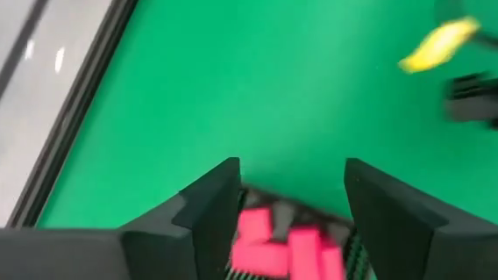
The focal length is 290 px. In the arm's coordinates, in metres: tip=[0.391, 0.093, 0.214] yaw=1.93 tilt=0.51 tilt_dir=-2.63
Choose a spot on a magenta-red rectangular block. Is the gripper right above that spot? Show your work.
Magenta-red rectangular block: pixel (260, 259)
Going straight down, the gripper lands at: (294, 170)
Offset right in the picture ≈ -0.036 m
Offset up in the picture ≈ -0.090 m
Picture right, in the arm's axes = (cos(yaw), sin(yaw)) = (cos(1.93), sin(1.93)) = (-0.352, 0.936)
Picture up, in the arm's axes = (-sin(yaw), cos(yaw)) = (-0.936, -0.352)
Move = offset right × picture right + offset up × picture up = -0.036 × (-0.352, 0.936) + (-0.090) × (-0.936, -0.352) = (0.097, -0.002) m
Goal = tip + move = (0.391, 0.093) + (0.097, -0.002) = (0.488, 0.091) m
Distance to move = √(0.097² + (-0.002)²) = 0.097 m
Lined up (within 0.02 m)? 0.097 ≥ 0.02, so no
